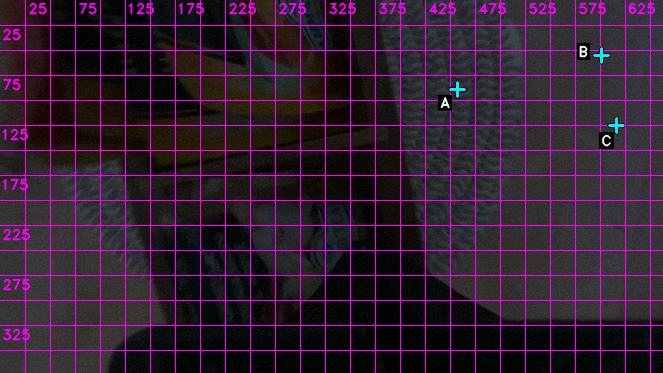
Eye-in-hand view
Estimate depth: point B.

14.3 cm

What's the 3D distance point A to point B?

6.7 cm

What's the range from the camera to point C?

14.7 cm

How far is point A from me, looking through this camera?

13.8 cm

